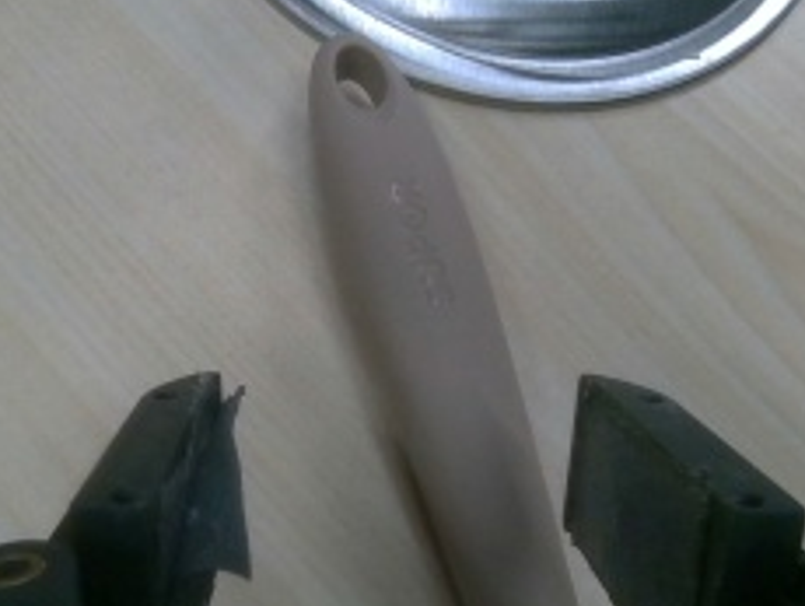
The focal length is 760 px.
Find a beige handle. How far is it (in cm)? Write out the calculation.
Position in the image: (428, 288)
Opposite edges: (396, 444), (523, 405)
Span in pixels = sqrt((523 - 396)^2 + (444 - 405)^2) = 133 px
Actual span ≈ 2.4 cm
Depth = focal length * actual span / span in pixels = 760 * 2.4 / 133 = 13.7 cm
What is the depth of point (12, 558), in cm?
6.5
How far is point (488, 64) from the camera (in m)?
0.156
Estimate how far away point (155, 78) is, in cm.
15.4
